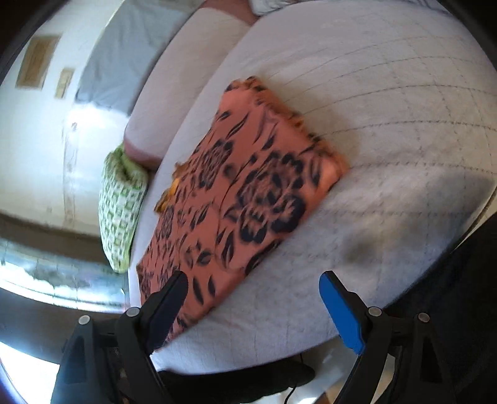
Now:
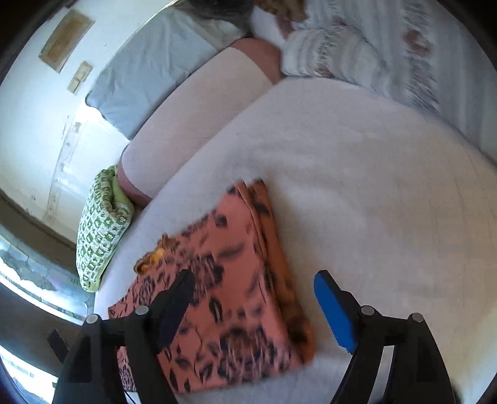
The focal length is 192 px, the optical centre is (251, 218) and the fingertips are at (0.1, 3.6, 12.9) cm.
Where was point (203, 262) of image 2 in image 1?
[213, 151]
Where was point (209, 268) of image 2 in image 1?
[219, 150]
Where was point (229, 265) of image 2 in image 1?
[236, 134]
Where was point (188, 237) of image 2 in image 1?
[198, 149]
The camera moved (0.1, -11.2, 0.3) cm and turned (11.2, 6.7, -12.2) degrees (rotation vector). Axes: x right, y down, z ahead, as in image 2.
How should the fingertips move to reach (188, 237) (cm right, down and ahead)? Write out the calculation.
In image 1: (198, 149)
Lens distortion: too large to triangulate
Depth: about 32.0 cm
Right of the camera: about -11.0 cm
Down from the camera: about 3.3 cm
From the fingertips = (right, down, depth) - fingertips = (-11.0, 3.3, 32.0) - (0.1, 3.6, 12.9) = (-11.1, -0.3, 19.1) cm
Between the fingers? no
